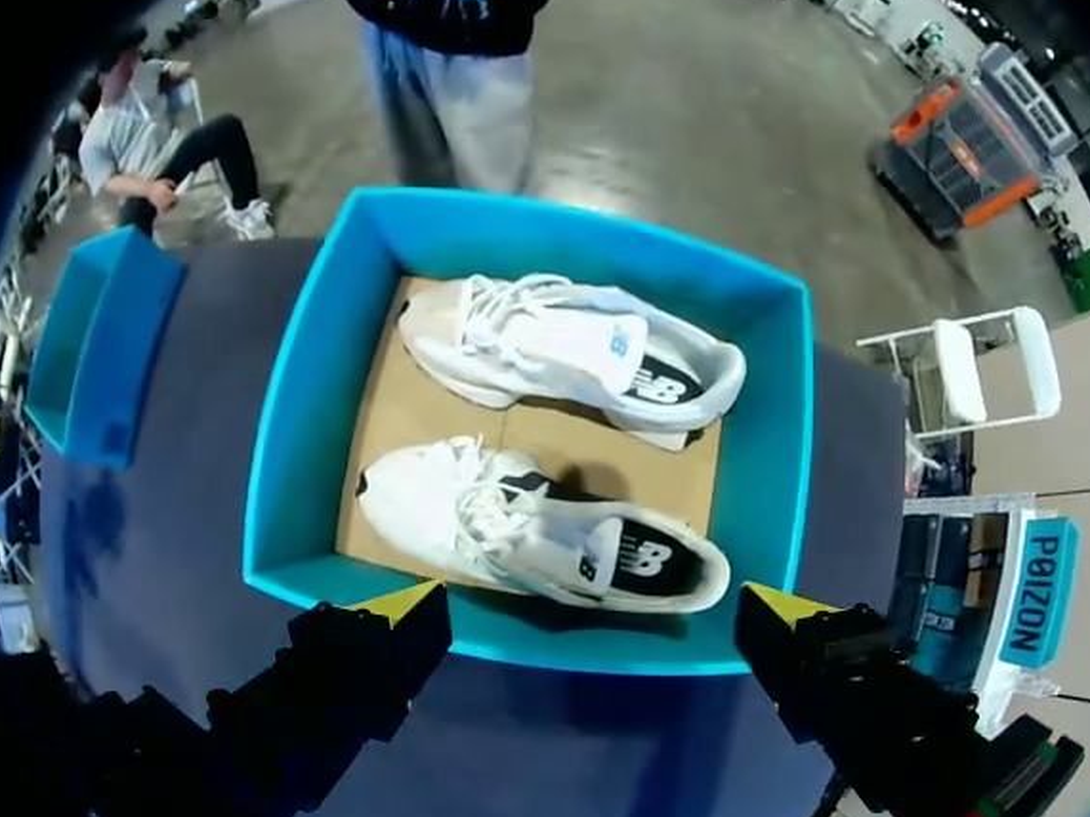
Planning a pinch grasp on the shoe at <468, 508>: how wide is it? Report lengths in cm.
7.5 centimetres
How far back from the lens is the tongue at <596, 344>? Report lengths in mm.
280 millimetres
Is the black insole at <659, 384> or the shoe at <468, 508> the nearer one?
the shoe
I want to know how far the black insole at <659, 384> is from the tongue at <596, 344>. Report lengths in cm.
8.3 centimetres
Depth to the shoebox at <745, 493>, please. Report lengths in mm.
324 millimetres
